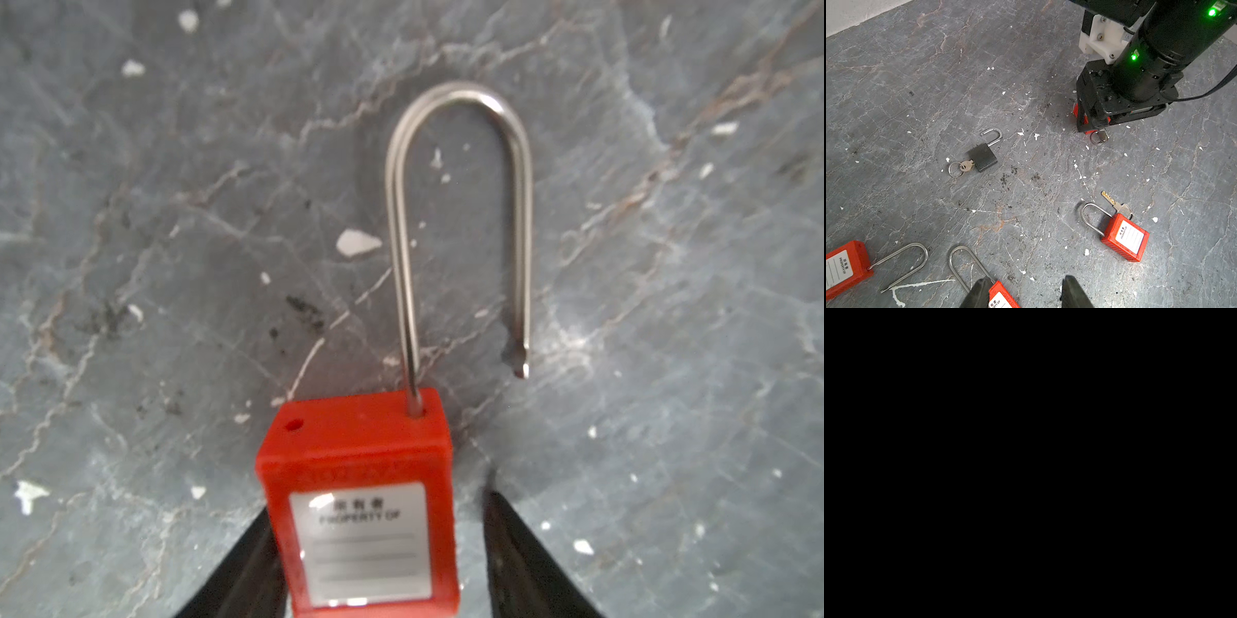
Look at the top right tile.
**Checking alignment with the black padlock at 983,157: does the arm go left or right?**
Left.

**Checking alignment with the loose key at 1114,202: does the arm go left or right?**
Right.

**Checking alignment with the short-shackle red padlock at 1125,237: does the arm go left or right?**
Right.

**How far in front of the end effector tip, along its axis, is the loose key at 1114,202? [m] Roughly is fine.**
Approximately 0.18 m.

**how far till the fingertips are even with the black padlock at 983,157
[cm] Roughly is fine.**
The black padlock at 983,157 is 20 cm ahead.

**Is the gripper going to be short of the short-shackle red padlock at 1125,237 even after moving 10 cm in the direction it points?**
Yes.

